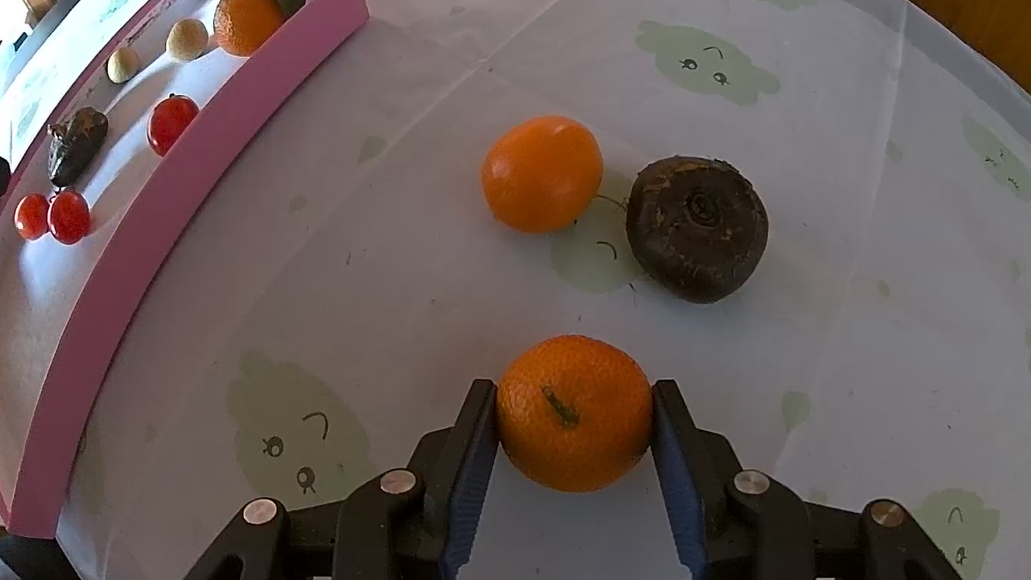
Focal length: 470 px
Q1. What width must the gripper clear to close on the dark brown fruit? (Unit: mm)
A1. approx. 44 mm

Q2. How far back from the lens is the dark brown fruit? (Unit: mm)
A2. approx. 132 mm

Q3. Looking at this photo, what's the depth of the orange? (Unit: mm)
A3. approx. 102 mm

